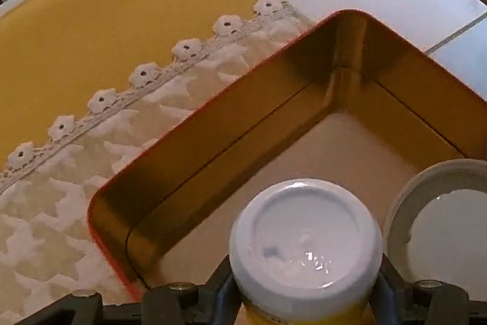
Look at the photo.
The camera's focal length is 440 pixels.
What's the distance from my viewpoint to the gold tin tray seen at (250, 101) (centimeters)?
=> 23.3 cm
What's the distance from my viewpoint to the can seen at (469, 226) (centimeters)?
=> 17.0 cm
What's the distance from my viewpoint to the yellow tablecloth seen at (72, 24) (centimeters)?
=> 31.3 cm
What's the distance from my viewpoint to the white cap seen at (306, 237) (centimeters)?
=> 12.3 cm
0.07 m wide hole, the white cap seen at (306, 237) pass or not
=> yes
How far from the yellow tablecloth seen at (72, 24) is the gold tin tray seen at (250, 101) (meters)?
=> 0.195 m
